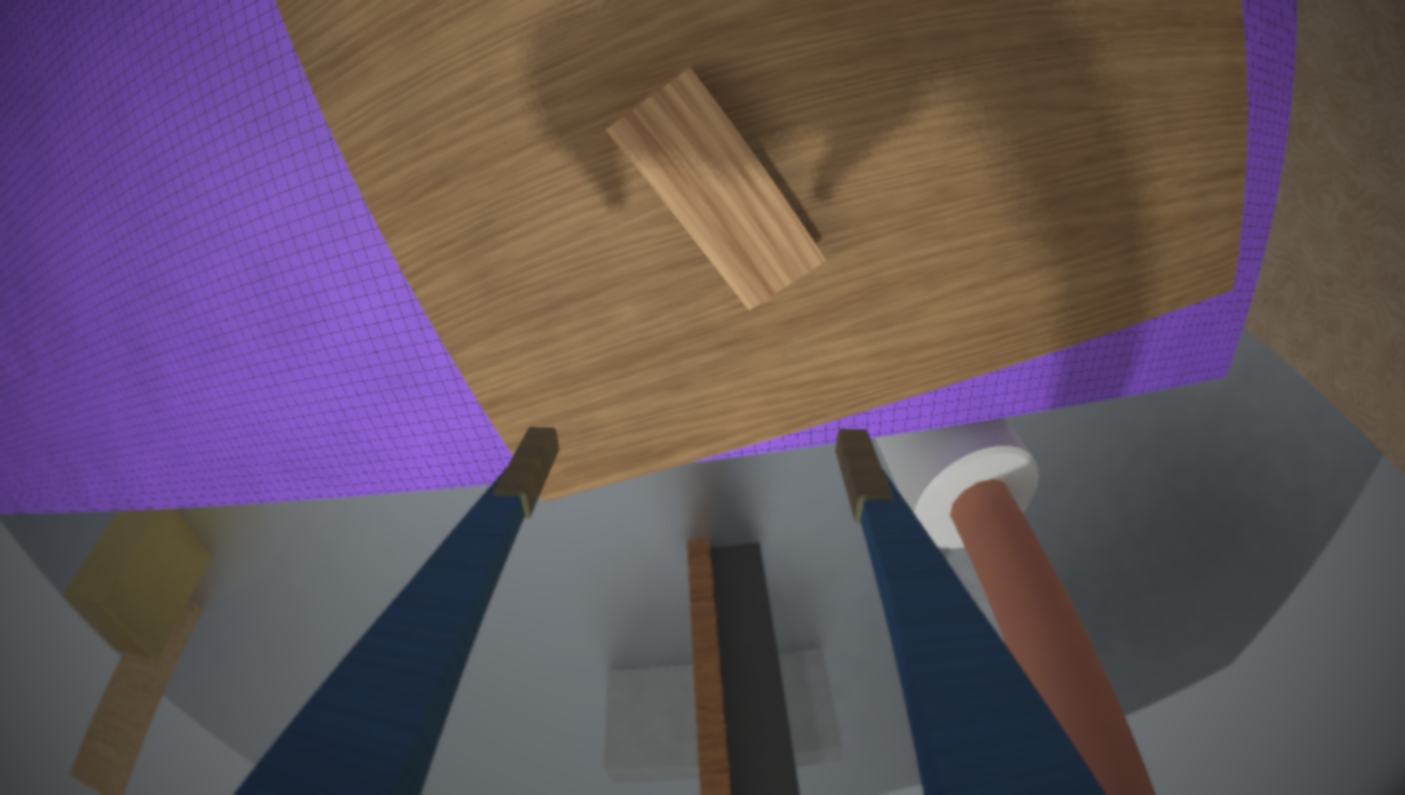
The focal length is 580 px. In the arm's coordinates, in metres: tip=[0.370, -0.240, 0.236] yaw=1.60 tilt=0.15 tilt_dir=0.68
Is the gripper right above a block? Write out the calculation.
Block: at (716, 187)
Where the gripper would land: (682, 249)
Offset right in the image ~ 0.014 m
Offset up in the image ~ 0.034 m
Image right, in the arm's axes = (cos(yaw), sin(yaw)) = (cos(1.60), sin(1.60)) = (-0.029, 1.000)
Image up, in the arm's axes = (-sin(yaw), cos(yaw)) = (-1.000, -0.029)
Move = offset right * image right + offset up * image up = 0.014 * (-0.029, 1.000) + 0.034 * (-1.000, -0.029) = (-0.034, 0.013) m
Target = tip + move = (0.370, -0.240) + (-0.034, 0.013) = (0.336, -0.227) m
Length of the move = sqrt((-0.034)**2 + 0.013**2) = 0.036 m
Lined up (within 0.02 m)? 0.036 >= 0.02, so no
